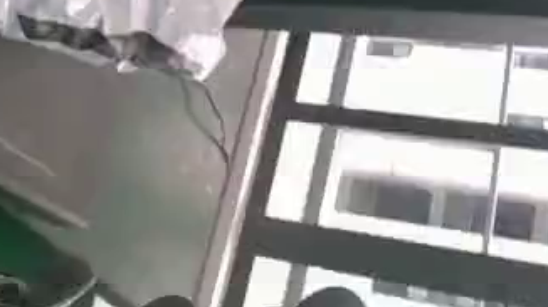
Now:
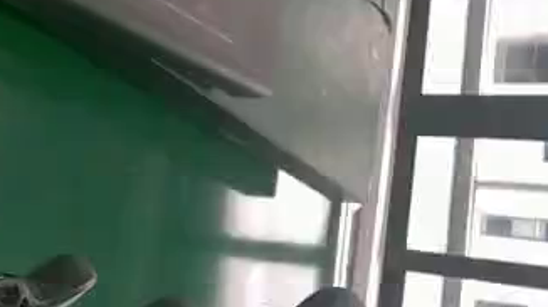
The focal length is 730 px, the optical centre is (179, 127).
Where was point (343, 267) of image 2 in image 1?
out of view
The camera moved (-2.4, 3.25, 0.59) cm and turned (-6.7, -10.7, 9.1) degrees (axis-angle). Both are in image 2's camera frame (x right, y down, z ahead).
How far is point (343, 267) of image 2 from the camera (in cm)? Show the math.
Match in image 1: out of view, so can't triangulate
Depth by eye ~ 81.6 cm
